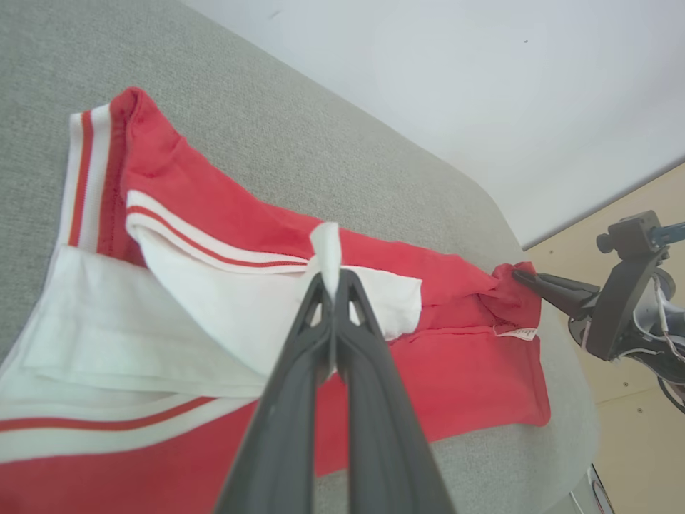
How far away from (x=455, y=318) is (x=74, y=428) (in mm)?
283

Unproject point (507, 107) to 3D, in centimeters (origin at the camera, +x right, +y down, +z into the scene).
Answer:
(33.8, -30.6, 72.7)

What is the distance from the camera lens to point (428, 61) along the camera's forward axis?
59.2cm

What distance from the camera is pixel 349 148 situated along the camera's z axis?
1.202 feet

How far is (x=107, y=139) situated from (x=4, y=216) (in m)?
0.06

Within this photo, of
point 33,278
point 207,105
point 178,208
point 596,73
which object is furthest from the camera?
point 596,73

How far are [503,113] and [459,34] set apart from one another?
23.0cm

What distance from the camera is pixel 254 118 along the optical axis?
0.28 metres

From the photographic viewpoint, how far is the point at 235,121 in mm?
257

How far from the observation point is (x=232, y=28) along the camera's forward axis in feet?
1.52

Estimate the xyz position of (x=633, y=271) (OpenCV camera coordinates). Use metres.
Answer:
(0.237, 0.012, 0.283)

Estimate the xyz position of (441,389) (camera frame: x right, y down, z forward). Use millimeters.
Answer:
(74, 99, 256)

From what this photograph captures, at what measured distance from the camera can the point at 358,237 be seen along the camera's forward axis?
0.27 metres

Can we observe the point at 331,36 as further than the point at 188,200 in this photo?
Yes

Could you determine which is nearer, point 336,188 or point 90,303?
point 90,303

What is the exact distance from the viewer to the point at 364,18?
0.51 metres

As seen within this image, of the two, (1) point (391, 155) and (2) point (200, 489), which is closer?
(2) point (200, 489)

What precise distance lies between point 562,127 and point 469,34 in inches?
15.46

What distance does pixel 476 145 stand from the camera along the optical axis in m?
0.80

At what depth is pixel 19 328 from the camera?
11.8 centimetres

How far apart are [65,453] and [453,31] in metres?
0.68

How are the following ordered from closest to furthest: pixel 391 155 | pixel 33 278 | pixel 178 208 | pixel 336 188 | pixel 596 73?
1. pixel 33 278
2. pixel 178 208
3. pixel 336 188
4. pixel 391 155
5. pixel 596 73

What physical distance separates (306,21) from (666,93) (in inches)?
34.05
